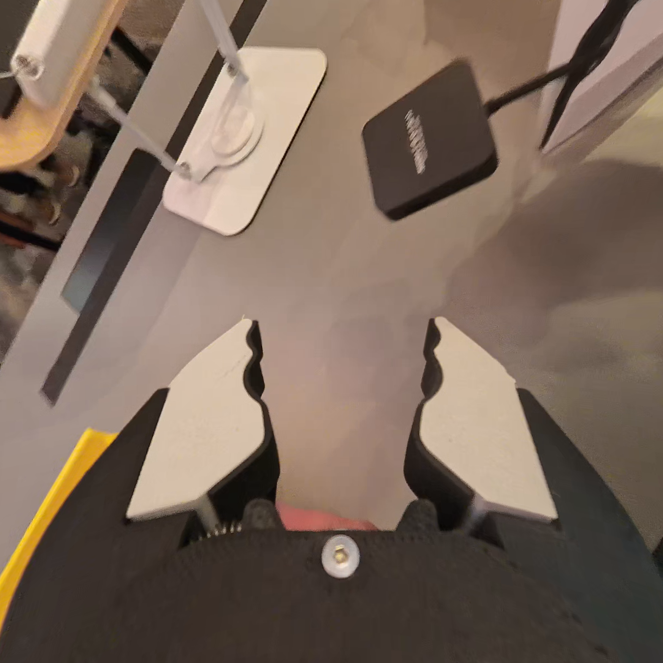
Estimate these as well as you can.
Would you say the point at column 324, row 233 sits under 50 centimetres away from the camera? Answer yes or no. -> Yes
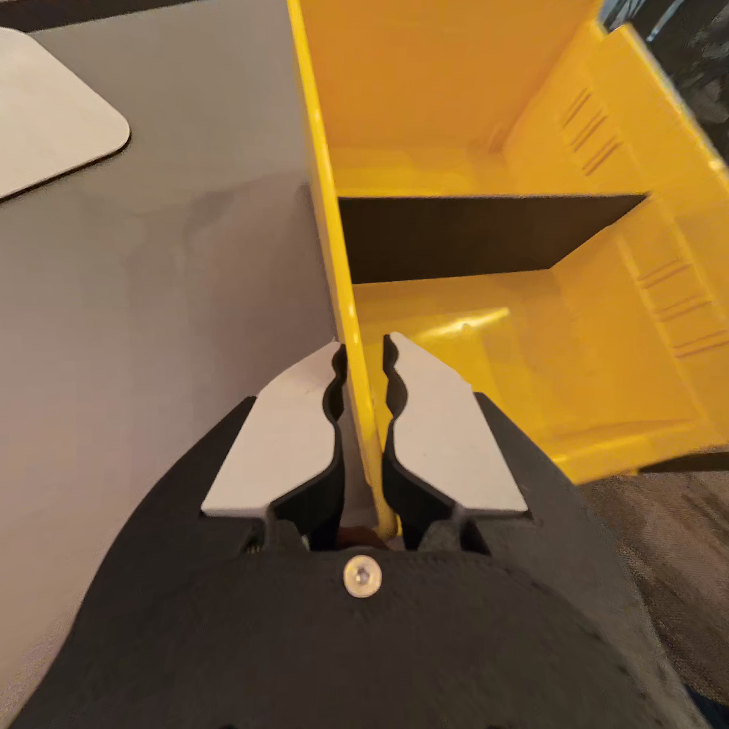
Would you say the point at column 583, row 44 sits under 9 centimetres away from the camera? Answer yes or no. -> No
